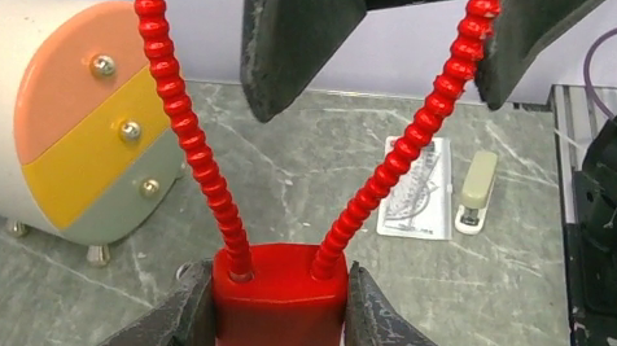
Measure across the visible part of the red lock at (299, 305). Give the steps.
Real span ~ 2.5 cm
Opposite edges: (215, 305), (345, 305)
Span in pixels = 345 - 215 = 130 px
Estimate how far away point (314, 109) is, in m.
0.80
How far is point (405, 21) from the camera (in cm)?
77.8
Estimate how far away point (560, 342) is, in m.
0.52
